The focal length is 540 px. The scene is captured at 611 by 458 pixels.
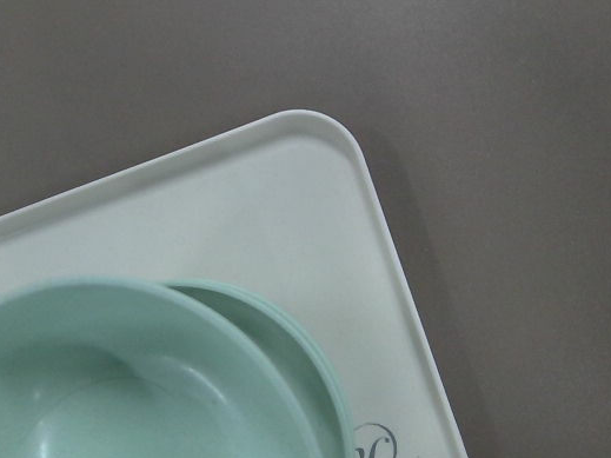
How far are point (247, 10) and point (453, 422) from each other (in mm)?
230

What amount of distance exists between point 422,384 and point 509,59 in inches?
6.37

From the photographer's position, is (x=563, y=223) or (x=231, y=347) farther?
(x=563, y=223)

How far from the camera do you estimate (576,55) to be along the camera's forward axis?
262 mm

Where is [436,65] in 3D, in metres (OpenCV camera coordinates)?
(0.065, -0.081, 0.271)

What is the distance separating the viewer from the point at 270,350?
259 millimetres

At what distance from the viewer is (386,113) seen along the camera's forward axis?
0.274 meters

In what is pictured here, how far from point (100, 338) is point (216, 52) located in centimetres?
16.2

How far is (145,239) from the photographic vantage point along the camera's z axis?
0.939 feet

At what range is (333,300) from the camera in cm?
27.1

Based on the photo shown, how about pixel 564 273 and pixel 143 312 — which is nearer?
pixel 143 312

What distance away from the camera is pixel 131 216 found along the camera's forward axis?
0.288 metres

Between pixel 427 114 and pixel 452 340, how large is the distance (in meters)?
0.110

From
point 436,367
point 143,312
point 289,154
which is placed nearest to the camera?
point 143,312

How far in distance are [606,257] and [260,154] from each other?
171 mm

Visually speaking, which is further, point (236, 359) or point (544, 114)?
point (544, 114)

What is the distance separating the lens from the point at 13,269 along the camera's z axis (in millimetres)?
297

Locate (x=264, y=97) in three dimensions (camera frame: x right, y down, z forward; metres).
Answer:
(-0.022, -0.069, 0.283)

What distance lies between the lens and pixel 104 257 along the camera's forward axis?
289mm

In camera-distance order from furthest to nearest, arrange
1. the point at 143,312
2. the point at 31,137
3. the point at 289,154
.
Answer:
1. the point at 31,137
2. the point at 289,154
3. the point at 143,312

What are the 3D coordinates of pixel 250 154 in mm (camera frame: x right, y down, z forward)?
(-29, -38, 280)

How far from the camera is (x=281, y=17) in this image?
284 millimetres

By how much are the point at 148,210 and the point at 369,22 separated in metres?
0.150
